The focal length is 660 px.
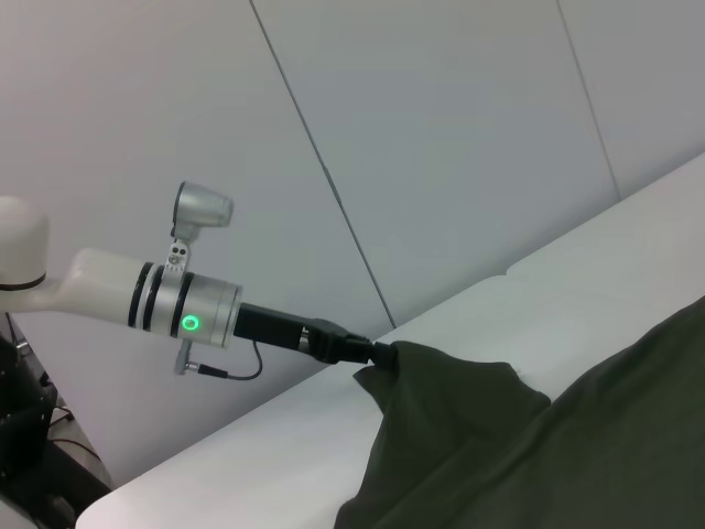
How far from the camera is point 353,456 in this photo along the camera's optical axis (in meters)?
0.633

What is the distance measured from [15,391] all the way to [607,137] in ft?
4.200

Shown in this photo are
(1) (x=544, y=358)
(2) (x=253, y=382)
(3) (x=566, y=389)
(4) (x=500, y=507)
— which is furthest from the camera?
(2) (x=253, y=382)

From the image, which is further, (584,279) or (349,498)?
(584,279)

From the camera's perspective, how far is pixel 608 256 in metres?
0.802

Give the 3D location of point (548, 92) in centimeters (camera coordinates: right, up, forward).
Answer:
(25.5, 23.6, 90.6)

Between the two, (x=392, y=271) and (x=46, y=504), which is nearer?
(x=392, y=271)

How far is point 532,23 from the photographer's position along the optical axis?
0.880 m

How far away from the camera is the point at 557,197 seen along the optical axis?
0.943 m

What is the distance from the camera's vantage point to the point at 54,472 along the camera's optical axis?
1701mm

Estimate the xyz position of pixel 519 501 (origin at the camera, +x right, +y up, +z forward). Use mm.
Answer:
(112, -164, 468)

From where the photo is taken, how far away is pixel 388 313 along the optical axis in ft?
2.940

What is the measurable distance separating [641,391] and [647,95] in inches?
22.89

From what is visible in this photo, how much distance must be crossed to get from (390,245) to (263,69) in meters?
0.270

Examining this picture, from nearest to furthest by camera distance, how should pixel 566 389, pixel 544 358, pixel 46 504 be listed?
pixel 566 389 → pixel 544 358 → pixel 46 504

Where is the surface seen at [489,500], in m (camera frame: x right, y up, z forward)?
(0.094, -0.167, 0.481)

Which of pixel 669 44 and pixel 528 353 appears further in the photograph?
pixel 669 44

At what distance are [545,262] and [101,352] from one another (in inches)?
22.05

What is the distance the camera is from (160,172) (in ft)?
2.527

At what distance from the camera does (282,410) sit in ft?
2.619

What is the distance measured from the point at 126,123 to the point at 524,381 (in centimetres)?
50.7

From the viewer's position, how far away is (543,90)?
904 mm

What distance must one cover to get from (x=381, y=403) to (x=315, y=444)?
8.0 centimetres
